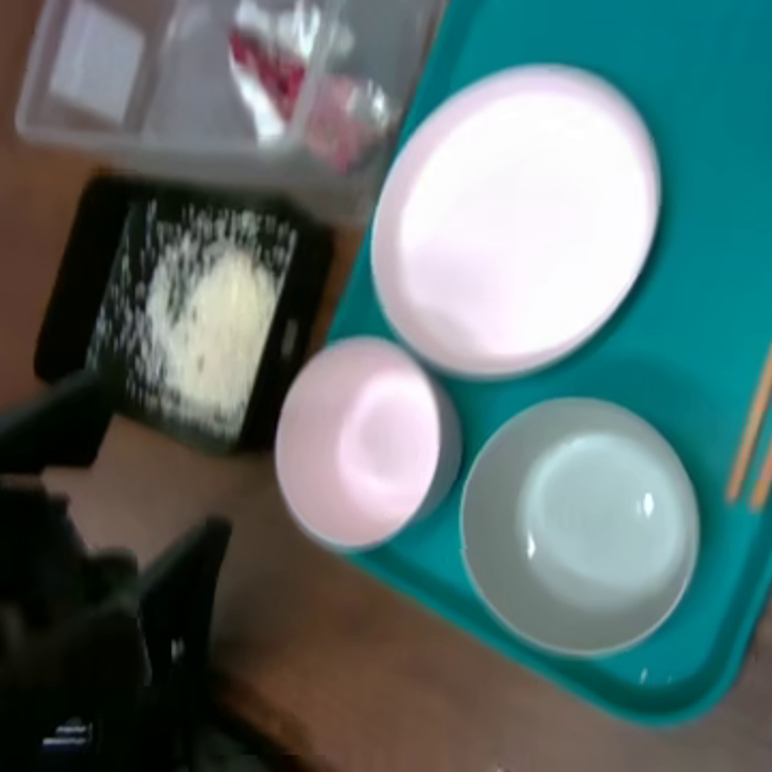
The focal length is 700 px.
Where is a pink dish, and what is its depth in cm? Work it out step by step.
Position in the image: (520, 200)
Edges: (424, 357), (606, 84)
Size in pixels = sqrt((606 - 424)^2 + (357 - 84)^2) = 328 px
Actual size: about 18.6 cm
Distance = focal length * actual size / size in pixels = 700 * 18.6 / 328 = 39.7 cm
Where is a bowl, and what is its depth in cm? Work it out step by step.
Position in the image: (577, 500)
Edges: (580, 399), (580, 655)
Size in pixels = 655 - 399 = 256 px
Actual size: about 12.5 cm
Distance = focal length * actual size / size in pixels = 700 * 12.5 / 256 = 34.2 cm
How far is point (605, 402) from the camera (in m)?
0.38
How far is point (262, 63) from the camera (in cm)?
46.7
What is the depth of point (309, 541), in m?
0.47
